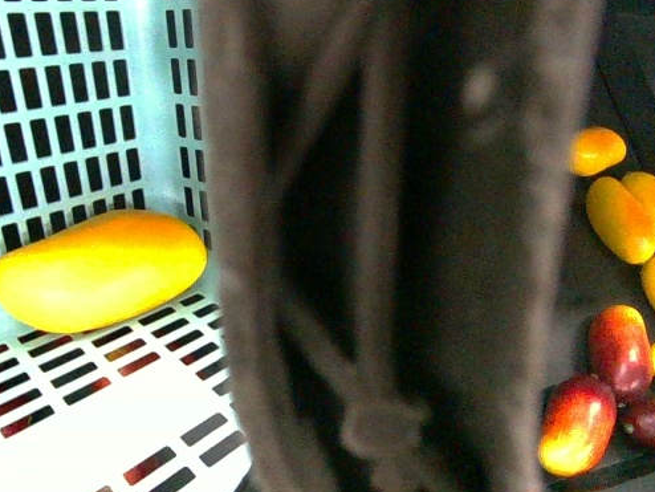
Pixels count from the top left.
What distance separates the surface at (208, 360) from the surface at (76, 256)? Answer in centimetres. 8.8 cm
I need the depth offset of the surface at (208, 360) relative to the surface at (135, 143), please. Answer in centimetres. -4.6 cm
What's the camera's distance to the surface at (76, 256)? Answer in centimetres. 26.6 cm
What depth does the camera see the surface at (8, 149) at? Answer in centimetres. 26.3 cm
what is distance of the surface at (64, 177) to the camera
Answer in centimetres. 28.6 cm
